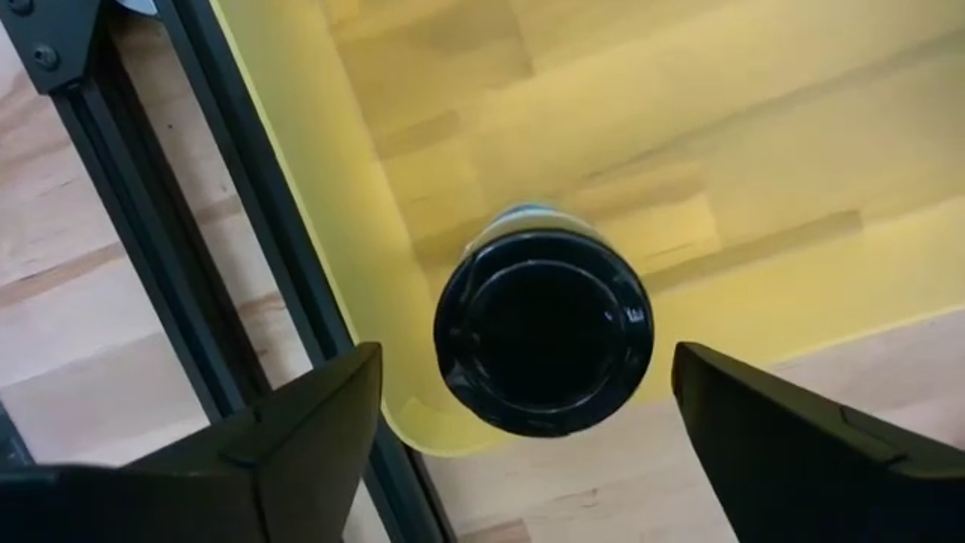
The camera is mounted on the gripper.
Fingers up or down in cam image for the small black-capped bottle	Up
